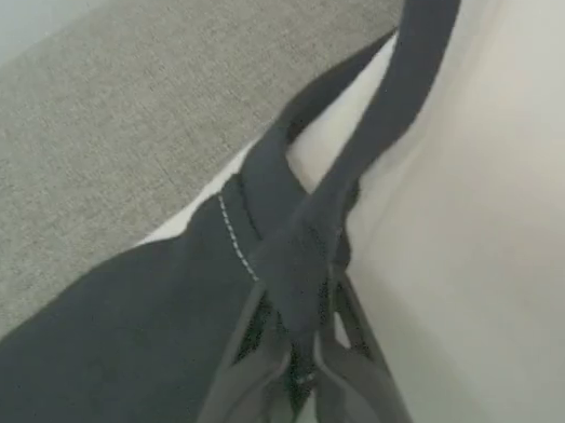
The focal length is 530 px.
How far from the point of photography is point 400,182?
13.5cm

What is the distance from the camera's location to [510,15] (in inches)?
5.76

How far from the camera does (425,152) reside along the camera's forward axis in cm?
13.7

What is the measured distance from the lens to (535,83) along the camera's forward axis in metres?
0.139
